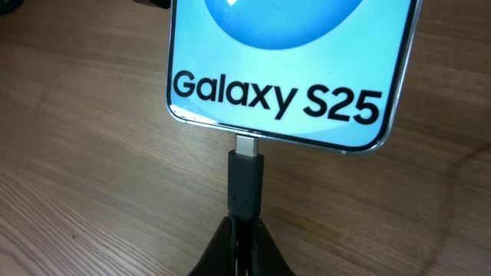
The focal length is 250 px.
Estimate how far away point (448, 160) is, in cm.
28.0
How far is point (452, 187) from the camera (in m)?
0.272
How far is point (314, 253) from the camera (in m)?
0.288
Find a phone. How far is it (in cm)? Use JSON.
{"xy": [287, 67], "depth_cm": 6.9}
